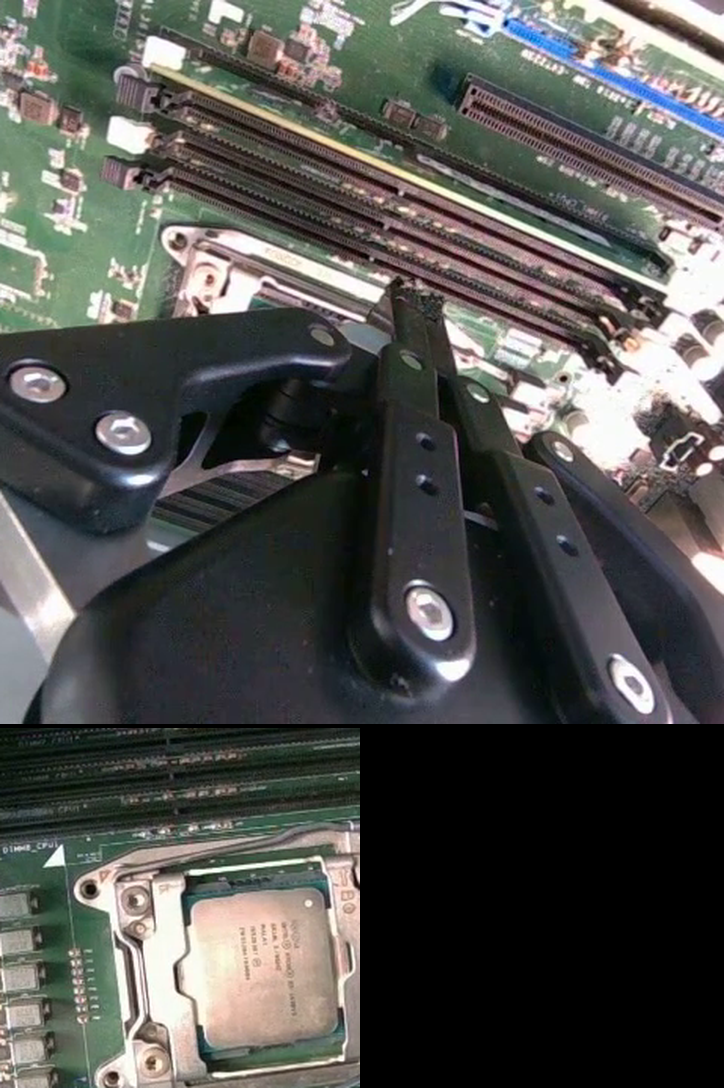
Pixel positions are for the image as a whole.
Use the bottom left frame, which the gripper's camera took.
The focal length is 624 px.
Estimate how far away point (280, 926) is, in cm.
17.7
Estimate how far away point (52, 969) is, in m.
0.18
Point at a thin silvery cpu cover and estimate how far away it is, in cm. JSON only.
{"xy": [173, 1018], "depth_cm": 17.6}
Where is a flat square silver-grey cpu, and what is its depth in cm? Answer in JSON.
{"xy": [260, 961], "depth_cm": 17.7}
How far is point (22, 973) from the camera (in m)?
0.17
